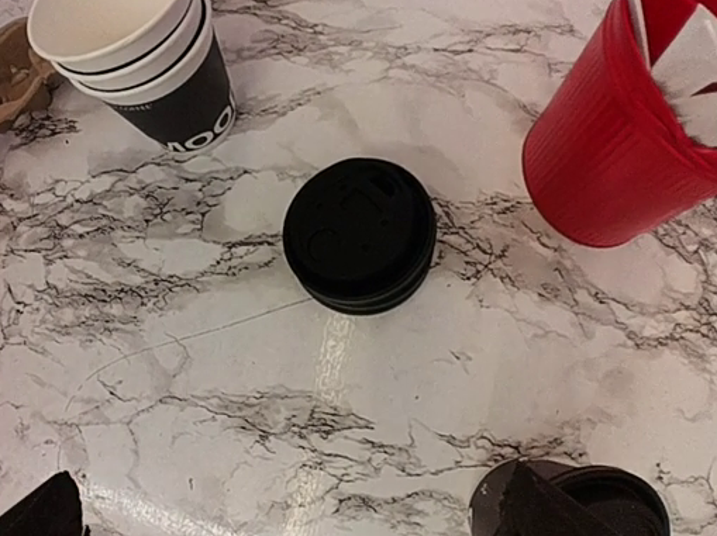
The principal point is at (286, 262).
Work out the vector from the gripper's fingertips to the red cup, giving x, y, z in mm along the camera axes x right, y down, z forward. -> 156, -98, 100
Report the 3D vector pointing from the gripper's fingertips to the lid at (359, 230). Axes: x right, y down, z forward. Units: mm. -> 38, -69, 166
